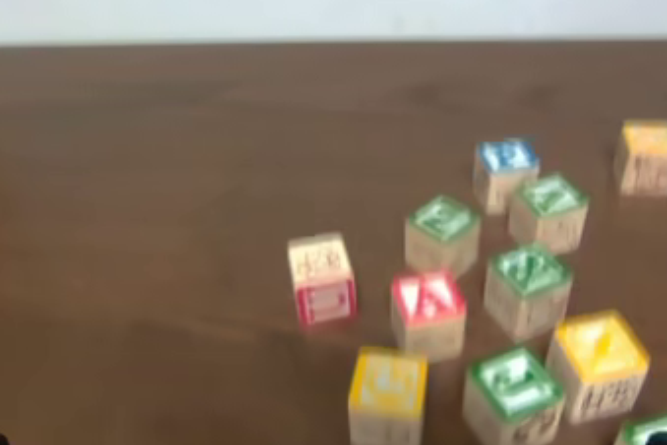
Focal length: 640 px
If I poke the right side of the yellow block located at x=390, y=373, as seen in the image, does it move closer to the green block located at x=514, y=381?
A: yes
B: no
B
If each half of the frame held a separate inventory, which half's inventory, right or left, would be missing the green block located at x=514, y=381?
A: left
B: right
A
